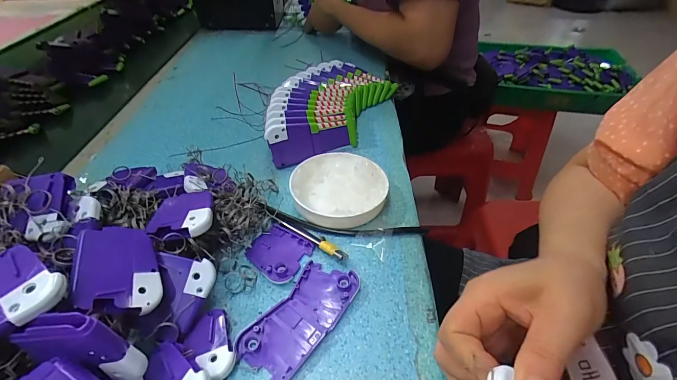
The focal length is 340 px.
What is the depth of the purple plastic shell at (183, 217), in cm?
30.4
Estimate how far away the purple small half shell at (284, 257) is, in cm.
32.8
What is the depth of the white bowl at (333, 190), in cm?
37.6
